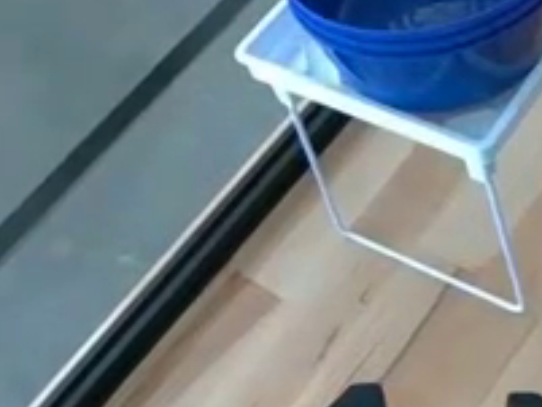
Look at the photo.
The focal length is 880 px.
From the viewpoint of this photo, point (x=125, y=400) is 50.5 centimetres away.
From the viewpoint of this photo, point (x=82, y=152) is 195.1 centimetres away.
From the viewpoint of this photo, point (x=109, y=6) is 224.0 centimetres away.
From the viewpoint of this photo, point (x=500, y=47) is 33.3 centimetres away.
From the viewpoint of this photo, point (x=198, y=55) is 202.5 centimetres away.
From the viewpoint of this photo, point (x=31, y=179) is 194.8 centimetres away.
